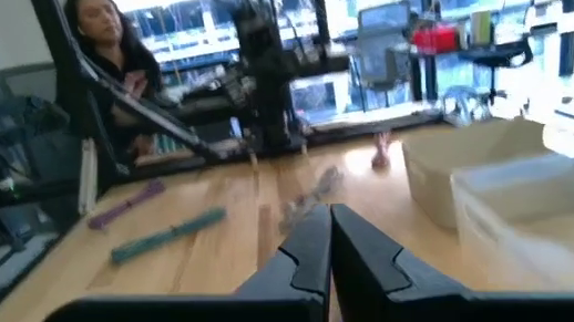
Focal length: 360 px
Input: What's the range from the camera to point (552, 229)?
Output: 38.2 centimetres
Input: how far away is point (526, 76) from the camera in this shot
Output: 378.4 centimetres
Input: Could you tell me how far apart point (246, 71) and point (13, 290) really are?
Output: 44.7 centimetres
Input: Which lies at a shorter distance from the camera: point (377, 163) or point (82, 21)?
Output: point (377, 163)
